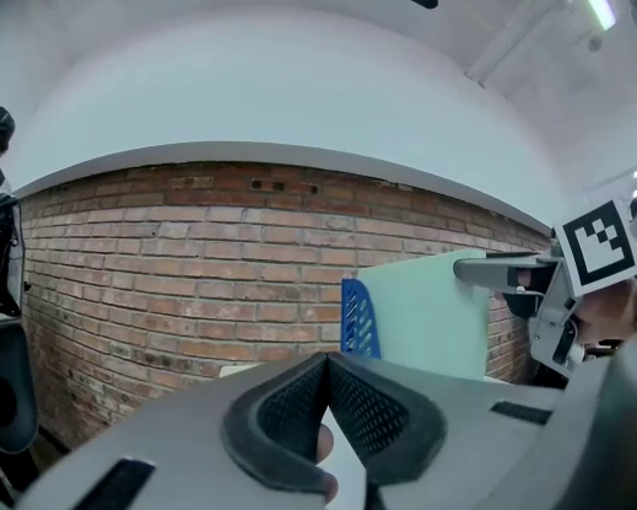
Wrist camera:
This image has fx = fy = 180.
- pixel column 280, row 382 camera distance: 3 inches.
- true distance pixel column 298, row 197 to pixel column 271, row 173: 5 inches.
- pixel column 271, row 173 z-depth: 23 inches.
- dist pixel column 366, row 92 to pixel column 311, row 401: 33 inches.
